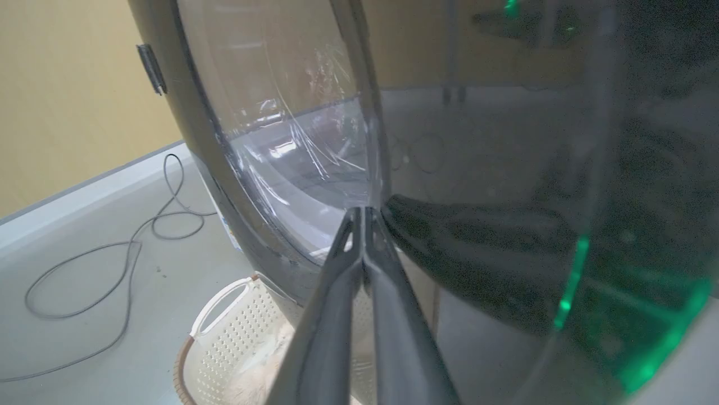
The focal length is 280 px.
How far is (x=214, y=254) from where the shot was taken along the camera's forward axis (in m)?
0.712

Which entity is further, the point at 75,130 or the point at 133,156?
the point at 133,156

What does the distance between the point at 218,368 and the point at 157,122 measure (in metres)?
0.862

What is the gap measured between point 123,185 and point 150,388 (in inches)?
28.59

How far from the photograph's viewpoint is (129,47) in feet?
2.527

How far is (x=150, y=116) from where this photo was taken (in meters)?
0.896

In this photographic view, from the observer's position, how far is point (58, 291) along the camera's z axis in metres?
0.624

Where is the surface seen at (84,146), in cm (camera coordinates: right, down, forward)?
(-81.8, -16.6, 77.7)

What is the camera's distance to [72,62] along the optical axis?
67.8 centimetres

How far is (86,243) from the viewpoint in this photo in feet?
2.428

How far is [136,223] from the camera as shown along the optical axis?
79.9cm

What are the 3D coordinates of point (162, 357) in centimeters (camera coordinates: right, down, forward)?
(-38.9, 30.5, 52.2)

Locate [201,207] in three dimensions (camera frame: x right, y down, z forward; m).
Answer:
(-0.493, 0.016, 0.851)

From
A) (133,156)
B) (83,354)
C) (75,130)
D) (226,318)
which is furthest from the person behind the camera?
(133,156)

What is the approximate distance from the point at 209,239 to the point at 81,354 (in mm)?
343

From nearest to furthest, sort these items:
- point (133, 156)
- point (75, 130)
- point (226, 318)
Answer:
point (226, 318) → point (75, 130) → point (133, 156)

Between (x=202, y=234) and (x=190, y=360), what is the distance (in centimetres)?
45.1

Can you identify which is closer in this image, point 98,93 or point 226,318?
point 226,318

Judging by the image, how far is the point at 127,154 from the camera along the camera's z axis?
883 millimetres

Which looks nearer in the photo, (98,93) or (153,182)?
(98,93)

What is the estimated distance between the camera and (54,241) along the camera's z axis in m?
0.742

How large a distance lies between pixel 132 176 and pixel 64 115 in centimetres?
26.7

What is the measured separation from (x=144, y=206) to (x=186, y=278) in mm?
374
